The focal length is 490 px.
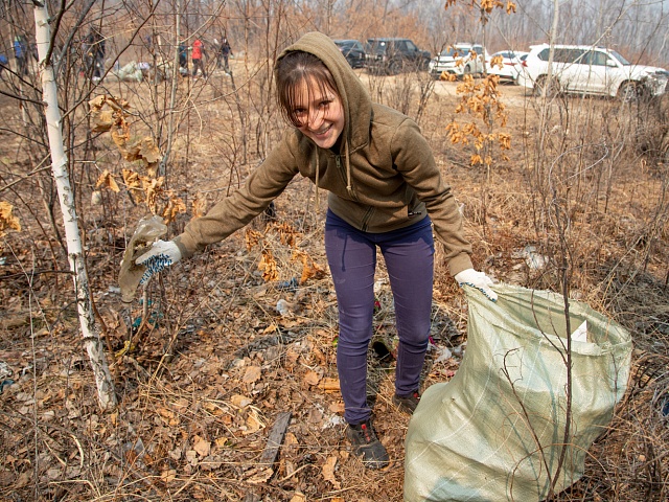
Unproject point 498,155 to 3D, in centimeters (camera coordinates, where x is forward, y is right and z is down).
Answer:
(668, 222, -130)

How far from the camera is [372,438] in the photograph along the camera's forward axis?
2043mm

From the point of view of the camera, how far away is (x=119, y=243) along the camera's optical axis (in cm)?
362

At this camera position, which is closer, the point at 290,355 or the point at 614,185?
the point at 290,355

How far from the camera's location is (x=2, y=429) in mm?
1921

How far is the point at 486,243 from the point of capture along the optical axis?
3.59m

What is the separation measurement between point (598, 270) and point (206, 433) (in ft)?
8.23

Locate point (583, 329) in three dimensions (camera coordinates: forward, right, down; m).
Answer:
(1.55, 0.79, 0.25)

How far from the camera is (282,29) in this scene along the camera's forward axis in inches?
157

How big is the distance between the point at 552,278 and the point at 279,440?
1.80m

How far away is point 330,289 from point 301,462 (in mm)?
1355

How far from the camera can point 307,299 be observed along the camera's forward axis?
3148 mm

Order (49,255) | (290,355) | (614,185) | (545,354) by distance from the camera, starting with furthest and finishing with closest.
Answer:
(614,185) → (49,255) → (290,355) → (545,354)

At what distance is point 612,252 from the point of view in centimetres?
350

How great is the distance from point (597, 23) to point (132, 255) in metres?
4.30

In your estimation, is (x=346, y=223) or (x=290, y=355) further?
(x=290, y=355)

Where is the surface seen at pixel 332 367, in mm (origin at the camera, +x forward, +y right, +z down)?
(2545, -8, 604)

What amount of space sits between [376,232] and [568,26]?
3844mm

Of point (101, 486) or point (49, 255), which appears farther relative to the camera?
point (49, 255)

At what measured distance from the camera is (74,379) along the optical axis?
228 centimetres

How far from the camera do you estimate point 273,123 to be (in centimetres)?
583

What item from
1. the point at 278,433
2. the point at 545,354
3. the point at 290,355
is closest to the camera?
the point at 545,354

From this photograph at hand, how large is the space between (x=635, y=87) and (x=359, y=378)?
4762 millimetres
